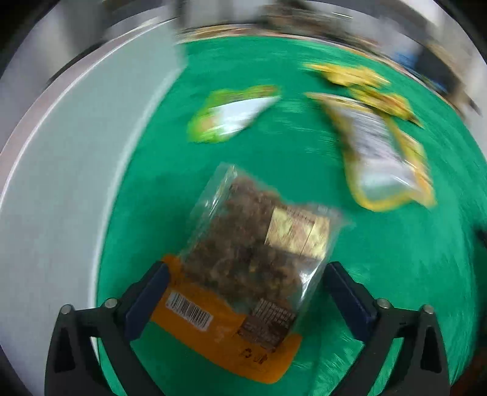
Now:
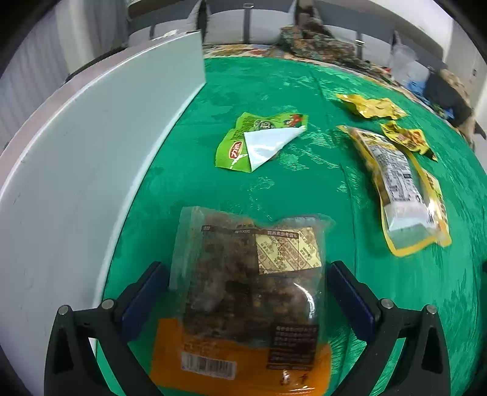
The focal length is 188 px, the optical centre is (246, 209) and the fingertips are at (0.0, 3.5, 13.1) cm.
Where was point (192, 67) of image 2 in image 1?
[163, 55]
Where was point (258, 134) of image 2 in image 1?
[232, 106]
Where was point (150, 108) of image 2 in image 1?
[126, 97]
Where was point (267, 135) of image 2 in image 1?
[241, 106]
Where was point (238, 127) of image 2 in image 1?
[214, 102]
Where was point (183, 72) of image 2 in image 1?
[156, 60]
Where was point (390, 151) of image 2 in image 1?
[365, 114]
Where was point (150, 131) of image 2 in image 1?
[130, 116]
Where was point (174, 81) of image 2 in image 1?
[147, 69]
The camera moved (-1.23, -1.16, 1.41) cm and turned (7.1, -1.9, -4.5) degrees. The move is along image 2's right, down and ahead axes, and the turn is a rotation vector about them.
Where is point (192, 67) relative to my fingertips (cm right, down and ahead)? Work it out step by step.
Match in image 1: (163, 55)
Lens distortion: too large to triangulate
Depth ≈ 19.4 cm
Right of the camera ≈ -7.4 cm
Down from the camera ≈ -19.2 cm
From the fingertips = (right, down, depth) - fingertips = (-7.4, -19.2, 19.4) - (0.0, 3.5, 13.1) = (-7.4, -22.7, 6.3) cm
Is that point where the fingertips would close? no
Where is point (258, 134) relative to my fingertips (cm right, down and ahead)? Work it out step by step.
Match in image 1: (232, 106)
Lens distortion: too large to triangulate
Depth ≈ 14.9 cm
Right of the camera ≈ 1.0 cm
Down from the camera ≈ -6.3 cm
From the fingertips = (right, down, depth) - fingertips = (1.0, -6.3, 14.9) - (0.0, 3.5, 13.1) = (1.0, -9.8, 1.8) cm
Is that point where the fingertips would close? no
